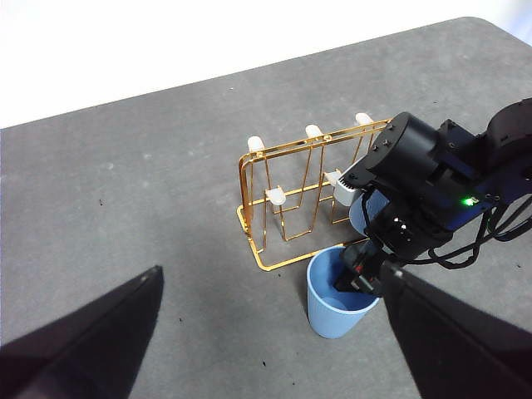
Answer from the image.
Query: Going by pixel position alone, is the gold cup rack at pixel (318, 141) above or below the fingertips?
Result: above
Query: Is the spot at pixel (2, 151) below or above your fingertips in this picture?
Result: above
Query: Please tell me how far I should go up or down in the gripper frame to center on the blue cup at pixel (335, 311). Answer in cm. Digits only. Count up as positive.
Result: -17.8
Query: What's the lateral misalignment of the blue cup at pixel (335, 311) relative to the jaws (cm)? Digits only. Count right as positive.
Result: 6.7
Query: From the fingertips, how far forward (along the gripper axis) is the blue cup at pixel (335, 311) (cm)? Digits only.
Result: 21.8
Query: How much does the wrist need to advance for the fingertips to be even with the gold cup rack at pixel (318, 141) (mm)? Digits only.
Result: 360
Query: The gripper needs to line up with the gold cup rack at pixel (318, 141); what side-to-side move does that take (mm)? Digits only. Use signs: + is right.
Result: 59
